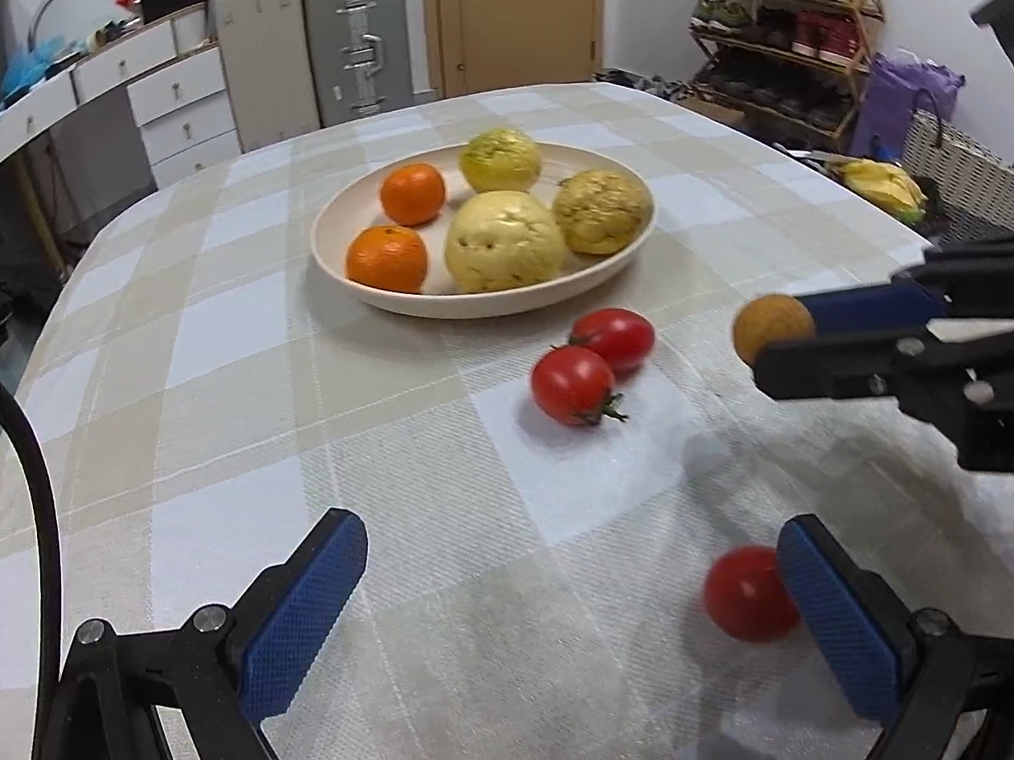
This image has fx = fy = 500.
Question: Should the operator aim the camera further right or left to frame the red tomato located at (746, 601) in the middle?
a: right
b: left
Answer: a

Question: Which way in the image should the large wrinkled yellow fruit located at (504, 242) be dragged so it ends up nearer the red tomato located at (746, 601), right or left?
a: right
b: left
Answer: a

Question: Which way should the smooth yellow fruit located at (773, 317) slide to reach the nearer side edge of the photo, right or left?
a: right
b: left
Answer: a

Question: Imagine wiping the image blank with a sideways stroke beginning at the right border. Does the smooth yellow fruit located at (773, 317) vanish ahead of the centre point?
a: no
b: yes
Answer: b

